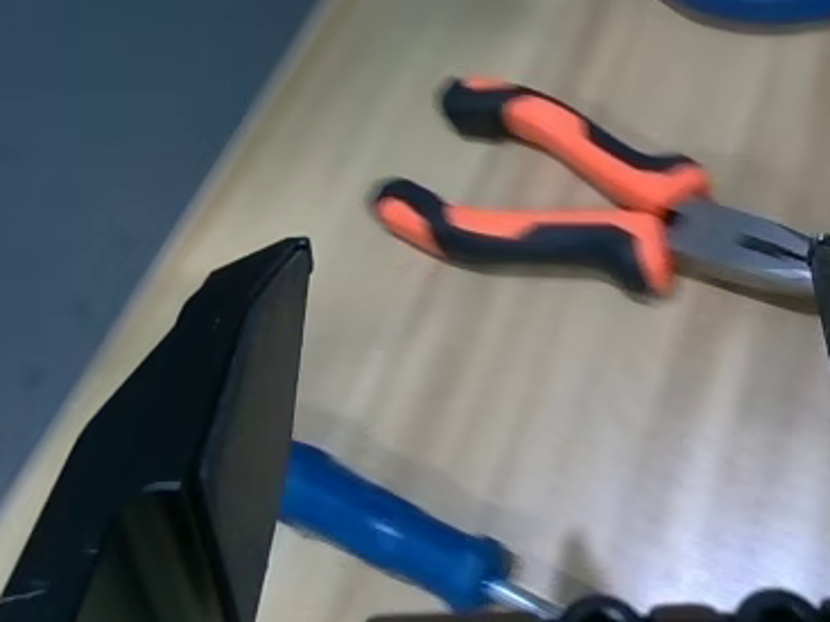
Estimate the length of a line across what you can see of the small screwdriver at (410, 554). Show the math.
Real span ≈ 1.7 cm
Edge pixels: (399, 578), (430, 515)
Span in pixels = √((430 - 399)² + (578 - 515)²) = 70 px
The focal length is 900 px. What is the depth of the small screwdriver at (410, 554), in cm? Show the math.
Distance from the camera = focal length × real span / span in pixels = 900 × 1.7 / 70 = 21.9 cm
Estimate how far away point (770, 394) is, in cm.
23.8
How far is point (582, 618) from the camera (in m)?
0.062
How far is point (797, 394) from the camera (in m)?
0.237
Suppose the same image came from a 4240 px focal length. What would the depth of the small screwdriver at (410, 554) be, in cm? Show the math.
Distance from the camera = focal length × real span / span in pixels = 4240 × 1.7 / 70 = 103.0 cm
